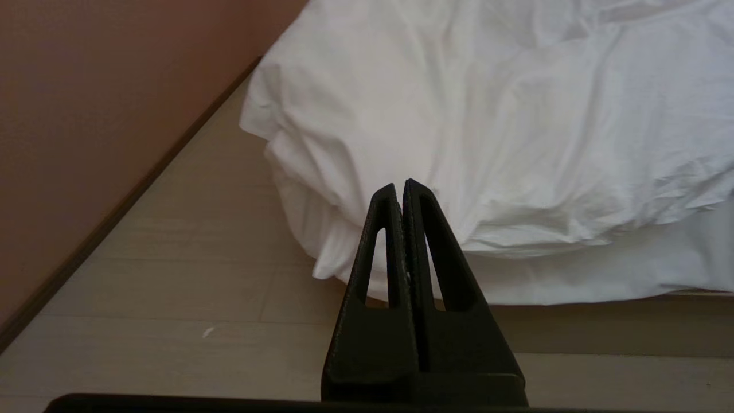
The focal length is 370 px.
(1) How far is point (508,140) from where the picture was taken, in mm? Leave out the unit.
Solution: 433
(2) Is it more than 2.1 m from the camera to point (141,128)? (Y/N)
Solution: N
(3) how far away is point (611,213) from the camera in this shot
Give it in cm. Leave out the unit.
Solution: 43.0
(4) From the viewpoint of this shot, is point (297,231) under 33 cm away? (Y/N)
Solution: N
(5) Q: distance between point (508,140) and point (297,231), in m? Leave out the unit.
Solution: 0.351
